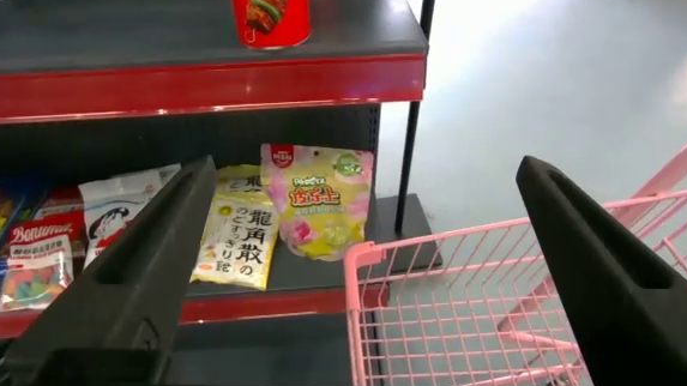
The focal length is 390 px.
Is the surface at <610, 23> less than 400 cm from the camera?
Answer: Yes
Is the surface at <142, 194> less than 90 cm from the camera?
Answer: Yes
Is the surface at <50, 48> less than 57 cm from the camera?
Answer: Yes
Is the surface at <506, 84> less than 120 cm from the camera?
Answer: No
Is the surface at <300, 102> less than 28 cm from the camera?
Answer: No
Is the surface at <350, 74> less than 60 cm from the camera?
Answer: Yes
